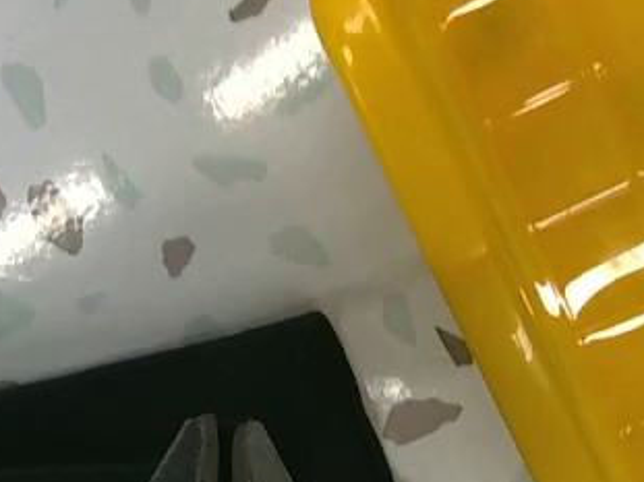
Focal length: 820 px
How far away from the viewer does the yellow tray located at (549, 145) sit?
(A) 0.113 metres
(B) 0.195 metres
(B) 0.195 metres
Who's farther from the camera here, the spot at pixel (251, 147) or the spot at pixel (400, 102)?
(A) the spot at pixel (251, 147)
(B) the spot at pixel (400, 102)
(A) the spot at pixel (251, 147)
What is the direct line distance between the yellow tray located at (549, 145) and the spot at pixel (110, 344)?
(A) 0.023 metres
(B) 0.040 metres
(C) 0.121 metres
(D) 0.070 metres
(C) 0.121 metres
